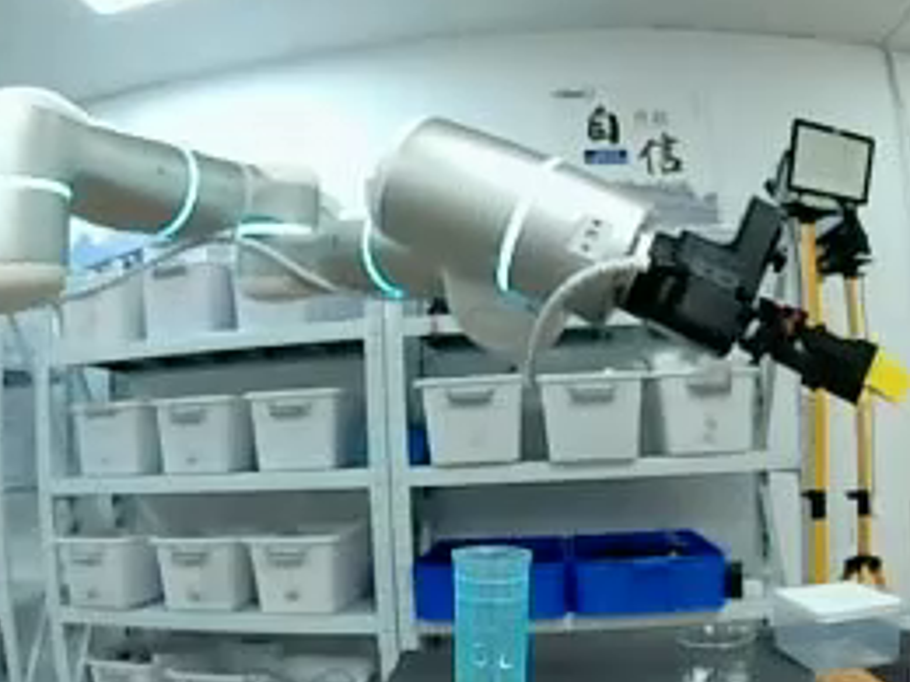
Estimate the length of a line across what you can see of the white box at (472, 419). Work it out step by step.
Actual size ≈ 25.4 cm
Edges: (425, 419), (519, 419)
Size in pixels = 519 - 425 = 94 px
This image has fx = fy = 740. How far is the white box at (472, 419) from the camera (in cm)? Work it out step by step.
Distance from the camera = focal length * actual size / size in pixels = 740 * 25.4 / 94 = 200.0 cm
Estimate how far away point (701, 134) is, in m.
2.530
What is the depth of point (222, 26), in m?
2.357
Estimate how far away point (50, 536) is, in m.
2.106
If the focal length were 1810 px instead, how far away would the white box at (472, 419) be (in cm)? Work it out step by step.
Distance from the camera = focal length * actual size / size in pixels = 1810 * 25.4 / 94 = 489.1 cm
